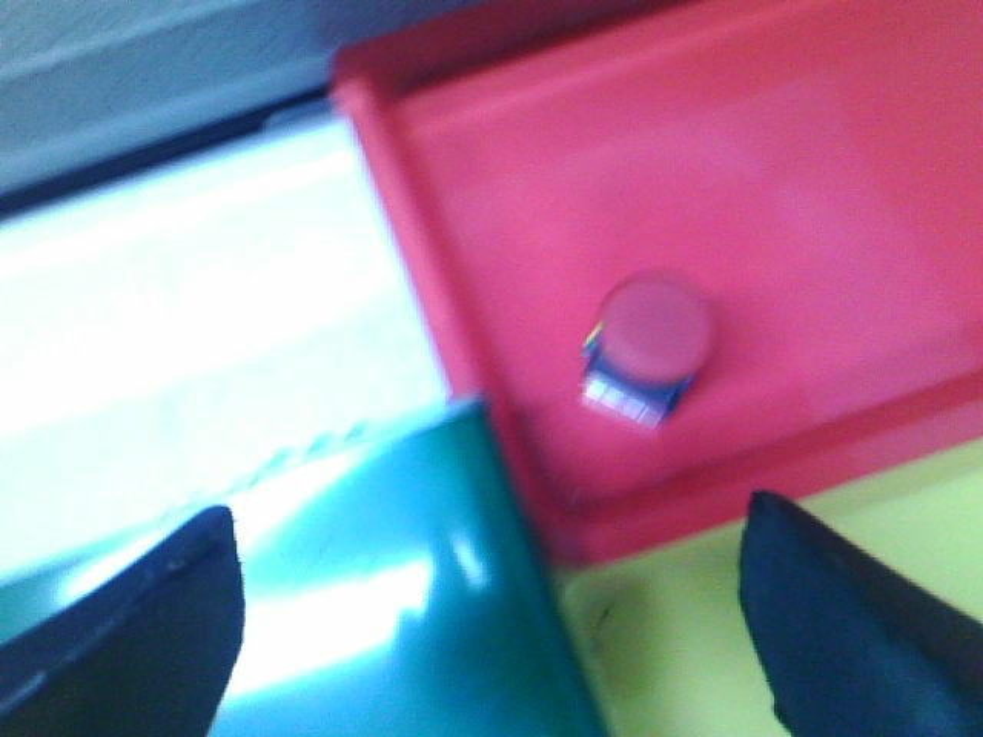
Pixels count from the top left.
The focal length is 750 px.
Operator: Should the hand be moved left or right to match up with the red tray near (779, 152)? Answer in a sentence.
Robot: For alignment with the red tray near (779, 152), the direction of travel is right.
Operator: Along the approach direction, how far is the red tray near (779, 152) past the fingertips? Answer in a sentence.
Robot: The fingertips would draw level with the red tray near (779, 152) after a forward move of 0.249 metres.
